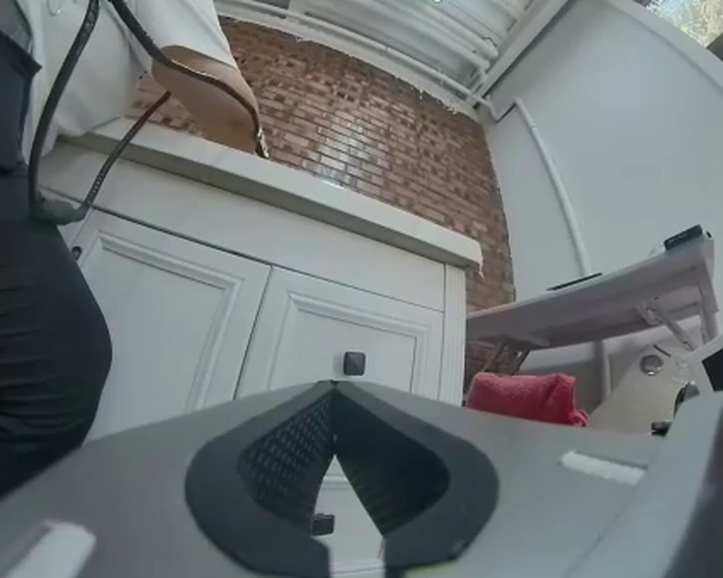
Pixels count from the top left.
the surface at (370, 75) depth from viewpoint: 138.3 centimetres.
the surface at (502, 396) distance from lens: 16.1 centimetres.
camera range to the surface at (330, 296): 35.8 centimetres.
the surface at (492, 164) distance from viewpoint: 166.2 centimetres.
